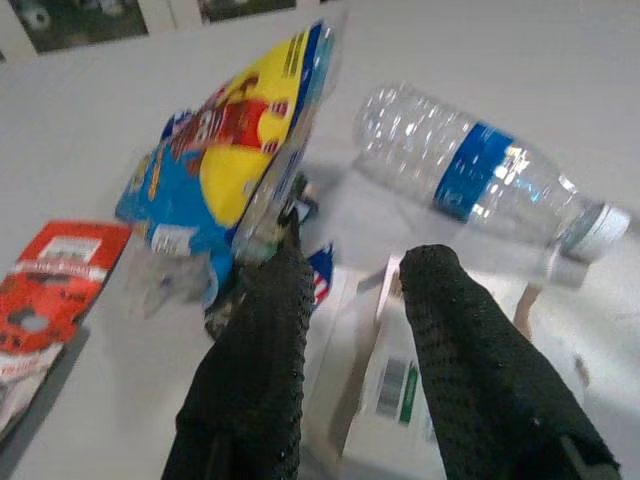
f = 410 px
1. Please report the distance between the lens and the surface at 115,427. A rough figure will do.
18 centimeters
2. Find the distance between the surface at 287,137 and the camera. A rough figure will do.
16 centimeters
3. farther from camera: the surface at 53,221 than the surface at 416,404?
yes
4. Guess how far the surface at 373,361 is from the lens. A rough figure will do.
19 centimeters
5. What's the range from the camera to the surface at 495,271? A rough figure will do.
23 centimeters
6. Calculate the distance from the surface at 53,221 to the surface at 495,271. A rough figure will do.
29 centimeters
